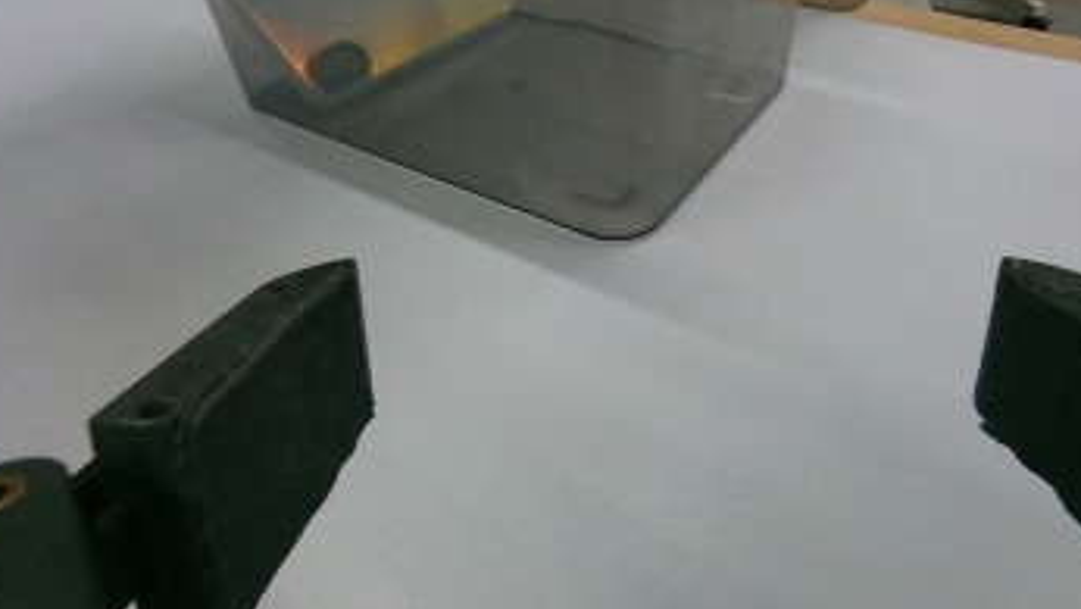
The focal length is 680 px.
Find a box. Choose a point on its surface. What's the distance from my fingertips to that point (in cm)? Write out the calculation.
Where the fingertips would meet: pixel (668, 282), depth: about 11.2 cm
Box: pixel (517, 26), depth: about 20.7 cm
Ahead = object depth - fingertip depth = 20.7 - 11.2 = 9.5 cm
Right of the fingertips: about -3.9 cm
Down from the fingertips: about -7.3 cm
Distance = sqrt(ahead^2 + right^2 + down^2) = sqrt(9.5^2 + (-3.9)^2 + (-7.3)^2) = 12.6 cm
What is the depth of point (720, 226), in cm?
25.1
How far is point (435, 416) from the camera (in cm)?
18.7
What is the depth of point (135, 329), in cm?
21.4
